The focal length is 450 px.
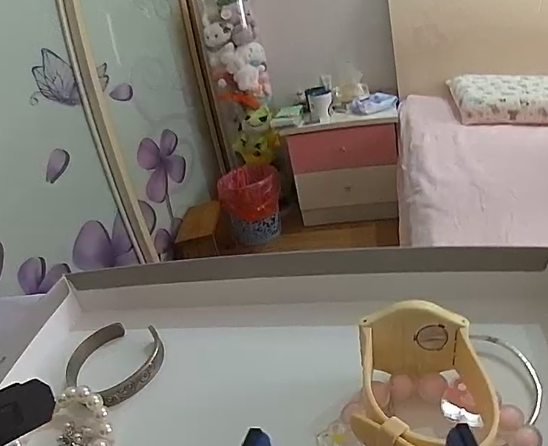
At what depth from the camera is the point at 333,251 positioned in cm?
25.2

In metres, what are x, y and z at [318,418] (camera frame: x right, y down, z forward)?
(0.018, 0.085, 0.186)

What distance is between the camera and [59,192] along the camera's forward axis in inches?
48.16

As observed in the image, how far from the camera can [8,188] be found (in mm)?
1032

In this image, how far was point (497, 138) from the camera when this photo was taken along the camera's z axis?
1322mm

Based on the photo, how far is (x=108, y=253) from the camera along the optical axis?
1412mm

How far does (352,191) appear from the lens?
186.7 cm

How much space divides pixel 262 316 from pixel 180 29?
6.488 ft

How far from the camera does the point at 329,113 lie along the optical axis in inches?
72.63

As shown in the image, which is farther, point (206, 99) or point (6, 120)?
point (206, 99)

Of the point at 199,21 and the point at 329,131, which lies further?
the point at 199,21

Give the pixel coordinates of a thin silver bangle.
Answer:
[530, 375]

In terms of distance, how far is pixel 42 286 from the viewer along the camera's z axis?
1.110 meters

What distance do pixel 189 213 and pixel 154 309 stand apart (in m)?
1.613

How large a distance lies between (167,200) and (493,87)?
1318 millimetres

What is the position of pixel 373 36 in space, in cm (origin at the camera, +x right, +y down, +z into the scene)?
(40.1, -85.2, 188.2)

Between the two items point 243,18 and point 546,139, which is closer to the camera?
point 546,139

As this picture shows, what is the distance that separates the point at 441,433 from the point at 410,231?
2.981 ft

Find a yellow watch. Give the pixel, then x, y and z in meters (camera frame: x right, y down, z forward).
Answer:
[419, 390], at (0.061, 0.070, 0.176)
